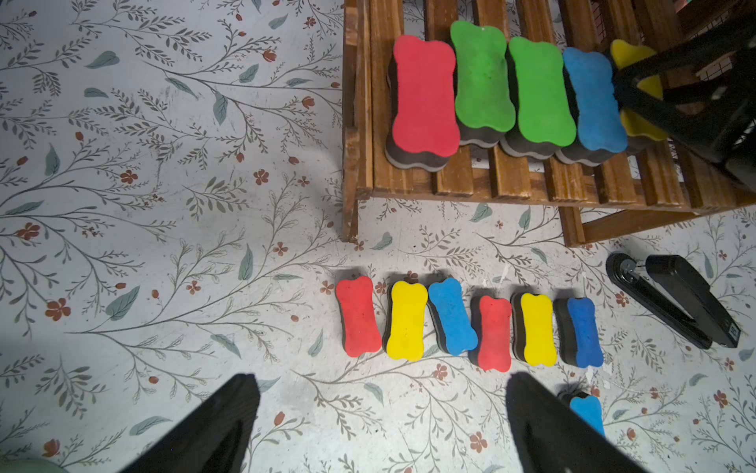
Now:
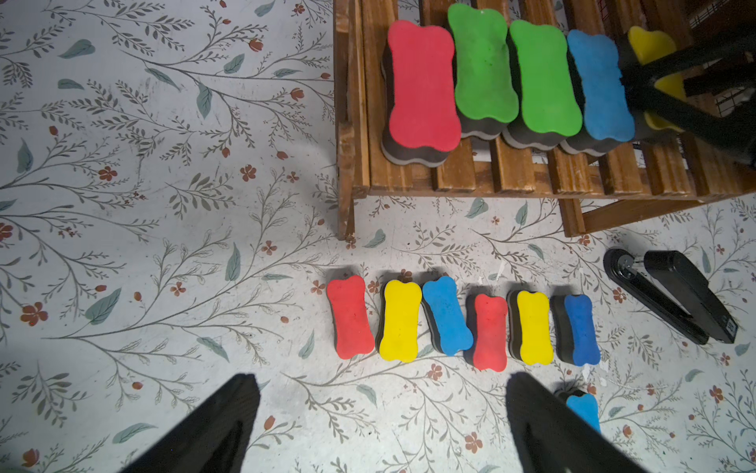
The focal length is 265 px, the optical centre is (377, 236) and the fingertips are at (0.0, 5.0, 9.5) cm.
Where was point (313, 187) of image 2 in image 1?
[323, 191]
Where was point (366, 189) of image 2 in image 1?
[369, 191]
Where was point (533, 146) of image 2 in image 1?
[529, 155]
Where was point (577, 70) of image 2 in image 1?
[572, 84]
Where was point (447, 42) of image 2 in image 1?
[449, 56]
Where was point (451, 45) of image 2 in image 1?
[453, 58]
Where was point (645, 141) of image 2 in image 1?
[640, 154]
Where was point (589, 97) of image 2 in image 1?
[583, 110]
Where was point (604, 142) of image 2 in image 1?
[598, 153]
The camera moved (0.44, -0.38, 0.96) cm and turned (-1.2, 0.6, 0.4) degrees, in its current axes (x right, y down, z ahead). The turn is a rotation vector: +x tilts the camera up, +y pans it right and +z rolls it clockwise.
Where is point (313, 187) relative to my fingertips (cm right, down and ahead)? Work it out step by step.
Match in image 1: (323, 191)
Lens distortion: small
With the camera's turn undone = (323, 191) rotated by (1.2, -0.6, -0.4) degrees = (320, 186)
Parallax in x = 320 − 313 = 7 px, too small to triangulate
Depth ≈ 29.0 cm
Right of the camera ≈ -7.0 cm
Down from the camera ≈ -5.0 cm
From the fingertips = (right, down, depth) − fingertips = (-7.0, -5.0, 29.0) − (0.0, 5.0, 9.5) = (-7.0, -10.0, 19.5) cm
Between the fingers? no
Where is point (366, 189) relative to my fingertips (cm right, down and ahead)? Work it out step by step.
Match in image 1: (369, 191)
Lens distortion: small
With the camera's turn undone = (369, 191) rotated by (1.2, -0.6, -0.4) degrees = (366, 185)
Parallax in y = 185 − 189 = -4 px, too small to triangulate
Depth ≈ 14.9 cm
Right of the camera = (x − centre x) × depth ÷ focal length = (366 − 377) × 14.9 ÷ 265 = -0.6 cm
Down from the camera = (y − centre y) × depth ÷ focal length = (189 − 236) × 14.9 ÷ 265 = -2.6 cm
From the fingertips = (right, down, depth) − fingertips = (-0.6, -2.6, 14.9) − (0.0, 5.0, 9.5) = (-0.6, -7.6, 5.4) cm
Between the fingers? no
